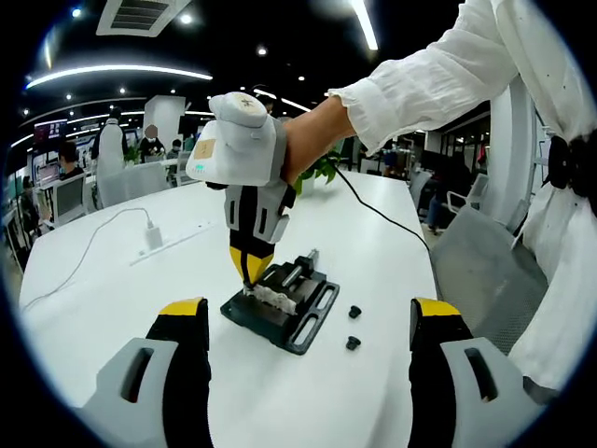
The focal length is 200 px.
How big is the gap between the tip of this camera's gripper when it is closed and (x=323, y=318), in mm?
166

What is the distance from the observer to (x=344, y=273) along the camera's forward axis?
37.6 centimetres

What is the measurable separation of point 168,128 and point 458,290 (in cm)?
647.7

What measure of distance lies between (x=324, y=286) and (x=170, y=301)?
0.861 ft

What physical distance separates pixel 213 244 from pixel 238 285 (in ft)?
0.56

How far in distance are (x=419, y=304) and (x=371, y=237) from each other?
1.545ft

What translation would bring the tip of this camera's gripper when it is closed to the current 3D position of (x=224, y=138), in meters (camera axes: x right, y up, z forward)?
(-0.060, 0.114, 0.005)

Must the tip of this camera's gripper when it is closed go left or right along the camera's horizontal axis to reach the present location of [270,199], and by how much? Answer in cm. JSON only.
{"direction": "left", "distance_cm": 3.6}

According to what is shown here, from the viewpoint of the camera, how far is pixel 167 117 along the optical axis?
4145 millimetres

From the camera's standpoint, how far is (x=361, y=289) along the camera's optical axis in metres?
0.33

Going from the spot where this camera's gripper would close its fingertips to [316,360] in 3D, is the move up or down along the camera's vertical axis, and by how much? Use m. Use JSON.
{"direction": "down", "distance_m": 0.114}

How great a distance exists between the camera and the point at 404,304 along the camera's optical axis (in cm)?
28.8

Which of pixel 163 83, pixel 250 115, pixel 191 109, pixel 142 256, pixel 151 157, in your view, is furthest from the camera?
pixel 191 109

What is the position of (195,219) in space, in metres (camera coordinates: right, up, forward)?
(-0.350, -0.003, 0.561)

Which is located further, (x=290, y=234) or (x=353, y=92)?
(x=290, y=234)

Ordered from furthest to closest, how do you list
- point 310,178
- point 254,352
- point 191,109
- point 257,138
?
point 191,109 > point 310,178 > point 254,352 > point 257,138

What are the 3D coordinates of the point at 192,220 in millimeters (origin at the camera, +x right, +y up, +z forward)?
(-356, -6, 553)

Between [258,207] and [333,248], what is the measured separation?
310 millimetres

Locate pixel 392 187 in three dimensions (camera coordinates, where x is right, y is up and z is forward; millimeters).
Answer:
(640, 233, 1337)

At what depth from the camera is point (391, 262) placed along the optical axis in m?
0.42

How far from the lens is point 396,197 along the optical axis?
1.03m

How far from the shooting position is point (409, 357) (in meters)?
0.19

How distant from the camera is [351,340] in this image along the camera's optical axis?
213 mm

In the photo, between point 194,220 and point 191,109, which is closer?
point 194,220

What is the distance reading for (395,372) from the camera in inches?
6.64

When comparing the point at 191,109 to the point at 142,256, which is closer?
the point at 142,256

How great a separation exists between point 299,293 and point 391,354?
0.16 meters
